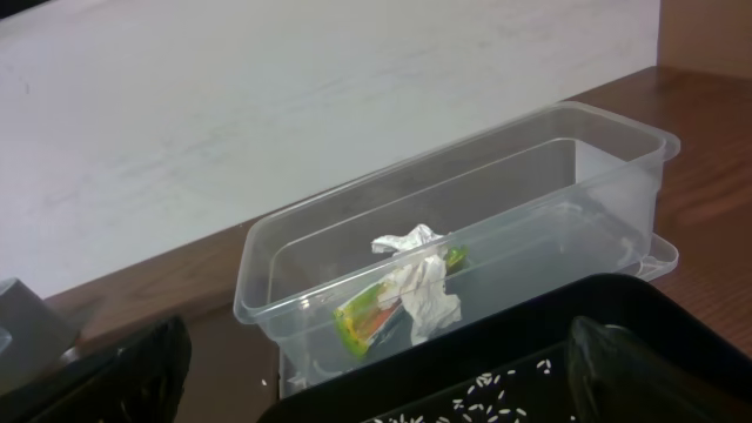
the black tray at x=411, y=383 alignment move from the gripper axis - right 2.6 cm and down 14.3 cm
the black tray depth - 25.8 cm
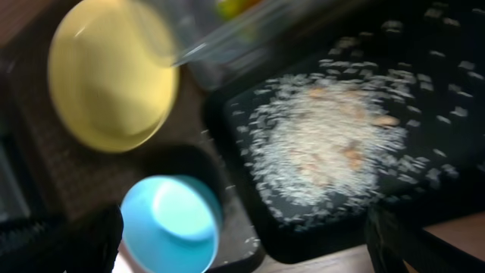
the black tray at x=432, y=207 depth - 21.5 cm
